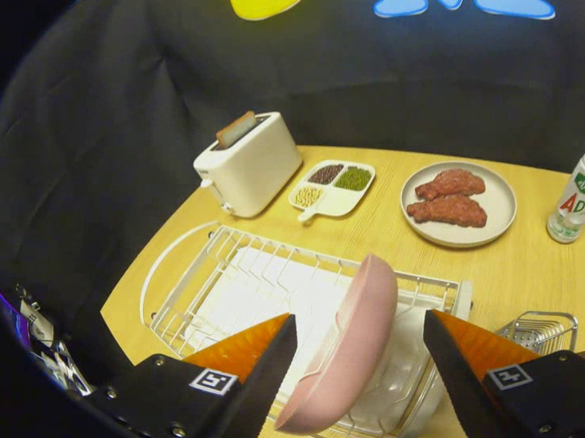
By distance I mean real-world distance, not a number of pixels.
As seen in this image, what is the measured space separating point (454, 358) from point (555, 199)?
1.513 feet

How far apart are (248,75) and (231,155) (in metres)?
0.376

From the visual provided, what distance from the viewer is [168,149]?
96.1cm

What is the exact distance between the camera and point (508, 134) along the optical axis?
0.367 m

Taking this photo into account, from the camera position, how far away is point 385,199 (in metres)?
0.468

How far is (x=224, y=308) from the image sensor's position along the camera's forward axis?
0.405 meters

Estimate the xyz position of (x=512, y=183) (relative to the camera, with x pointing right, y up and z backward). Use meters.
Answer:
(0.408, 0.078, -0.362)

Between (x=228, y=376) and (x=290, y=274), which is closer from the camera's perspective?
(x=228, y=376)

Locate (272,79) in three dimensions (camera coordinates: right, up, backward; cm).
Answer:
(-7.8, 42.5, -61.5)

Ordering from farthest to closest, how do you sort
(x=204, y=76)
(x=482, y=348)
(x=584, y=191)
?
(x=204, y=76)
(x=584, y=191)
(x=482, y=348)

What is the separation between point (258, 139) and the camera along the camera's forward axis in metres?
0.516

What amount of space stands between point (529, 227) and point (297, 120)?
0.633 metres

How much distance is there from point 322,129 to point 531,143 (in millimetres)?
520

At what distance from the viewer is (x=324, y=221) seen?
484mm

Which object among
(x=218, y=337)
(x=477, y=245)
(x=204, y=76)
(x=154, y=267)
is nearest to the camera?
(x=477, y=245)

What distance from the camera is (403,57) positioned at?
39.5cm

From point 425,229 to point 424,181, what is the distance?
0.132 metres

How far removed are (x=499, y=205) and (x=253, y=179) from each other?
465mm

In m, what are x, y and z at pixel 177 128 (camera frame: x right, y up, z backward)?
(-0.502, 0.407, -0.953)

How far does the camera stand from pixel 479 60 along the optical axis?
0.301 metres

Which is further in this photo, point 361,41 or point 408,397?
point 361,41

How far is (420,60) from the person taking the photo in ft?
1.239

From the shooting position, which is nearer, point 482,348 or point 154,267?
point 482,348
